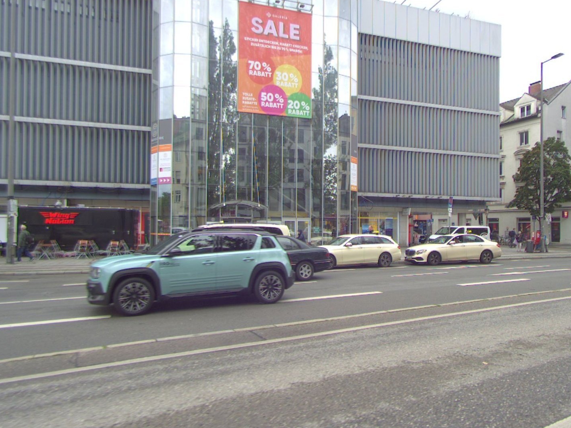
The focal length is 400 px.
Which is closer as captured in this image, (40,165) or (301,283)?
(301,283)

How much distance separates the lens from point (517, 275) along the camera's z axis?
12026 millimetres

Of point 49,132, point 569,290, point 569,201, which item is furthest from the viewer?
point 569,201

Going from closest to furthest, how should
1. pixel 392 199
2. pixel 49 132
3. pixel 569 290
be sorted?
1. pixel 569 290
2. pixel 49 132
3. pixel 392 199

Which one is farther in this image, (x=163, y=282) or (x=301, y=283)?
(x=301, y=283)

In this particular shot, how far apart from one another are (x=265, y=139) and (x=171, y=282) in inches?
740

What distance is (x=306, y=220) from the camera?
1022 inches

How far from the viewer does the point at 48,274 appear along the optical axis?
14744 mm

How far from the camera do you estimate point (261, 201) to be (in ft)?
75.1

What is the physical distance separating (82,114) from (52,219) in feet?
28.9

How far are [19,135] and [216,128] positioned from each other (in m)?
13.1

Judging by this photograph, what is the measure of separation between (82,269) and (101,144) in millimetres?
15027

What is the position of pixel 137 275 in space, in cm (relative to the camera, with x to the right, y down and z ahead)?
(-269, 108, 737)

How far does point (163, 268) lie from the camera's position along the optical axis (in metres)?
7.44

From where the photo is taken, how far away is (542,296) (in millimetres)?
7489

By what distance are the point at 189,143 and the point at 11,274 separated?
1193cm

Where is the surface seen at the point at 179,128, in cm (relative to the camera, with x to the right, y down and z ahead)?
(-715, -559, 2750)

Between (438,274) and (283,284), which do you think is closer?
(283,284)

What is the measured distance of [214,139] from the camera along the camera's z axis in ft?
99.5

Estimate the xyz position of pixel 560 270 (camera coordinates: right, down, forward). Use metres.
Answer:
(9.66, 1.90, 13.32)

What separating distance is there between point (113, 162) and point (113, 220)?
671cm

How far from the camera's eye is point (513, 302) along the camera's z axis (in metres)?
7.00

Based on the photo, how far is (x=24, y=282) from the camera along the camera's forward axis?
12341 mm
